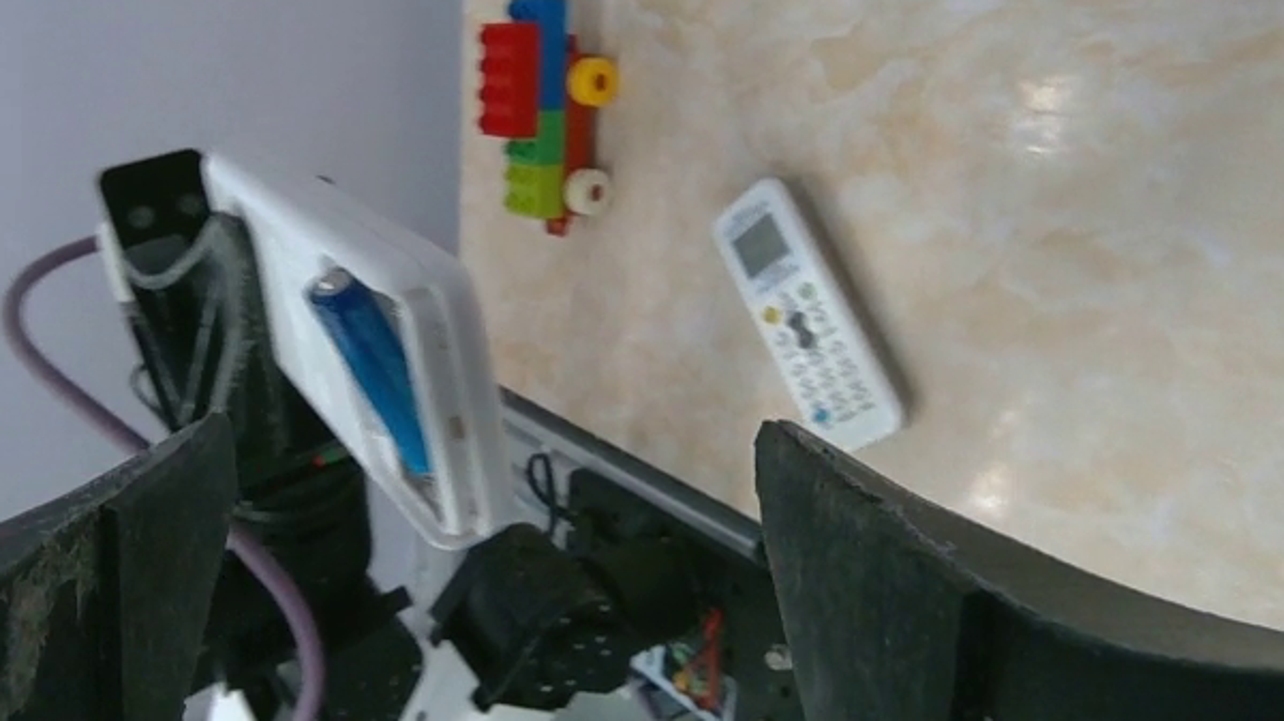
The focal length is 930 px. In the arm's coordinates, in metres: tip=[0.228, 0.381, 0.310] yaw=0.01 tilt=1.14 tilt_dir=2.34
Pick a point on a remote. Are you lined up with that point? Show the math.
Remote: at (435, 326)
Going straight down, the gripper lands at: (493, 435)
Gap right in the picture ~ -0.004 m
Gap up in the picture ~ 0.018 m
Picture right, in the arm's axes = (cos(yaw), sin(yaw)) = (cos(0.01), sin(0.01)) = (1.000, 0.010)
Picture up, in the arm's axes = (-sin(yaw), cos(yaw)) = (-0.010, 1.000)
Move = gap right * picture right + gap up * picture up = -0.004 * (1.000, 0.010) + 0.018 * (-0.010, 1.000) = (-0.004, 0.018) m
Target = tip + move = (0.228, 0.381) + (-0.004, 0.018) = (0.224, 0.399) m
Length of the move = sqrt((-0.004)**2 + 0.018**2) = 0.018 m
Lined up (within 0.02 m)? 0.018 < 0.02, so yes
